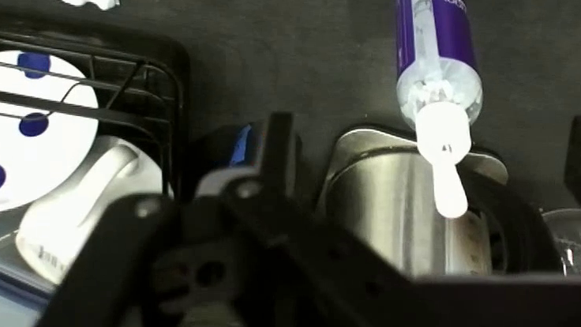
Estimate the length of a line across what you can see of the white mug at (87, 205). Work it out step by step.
Actual size ≈ 12.2 cm
Edges: (29, 264), (141, 152)
Size in pixels = √((141 − 29)² + (264 − 152)²) = 158 px
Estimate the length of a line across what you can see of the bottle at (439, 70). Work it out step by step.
Actual size ≈ 4.3 cm
Edges: (398, 78), (475, 63)
Size in pixels = √((475 − 398)² + (78 − 63)²) = 78 px
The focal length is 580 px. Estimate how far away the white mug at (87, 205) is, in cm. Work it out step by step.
Depth = focal length × actual size / size in pixels = 580 × 12.2 / 158 = 44.8 cm
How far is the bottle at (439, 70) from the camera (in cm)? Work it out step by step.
Depth = focal length × actual size / size in pixels = 580 × 4.3 / 78 = 32.0 cm
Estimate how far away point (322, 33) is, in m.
0.477
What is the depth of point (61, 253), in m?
0.429
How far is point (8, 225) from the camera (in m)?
0.462
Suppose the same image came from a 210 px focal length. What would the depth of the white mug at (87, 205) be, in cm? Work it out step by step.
Depth = focal length × actual size / size in pixels = 210 × 12.2 / 158 = 16.2 cm
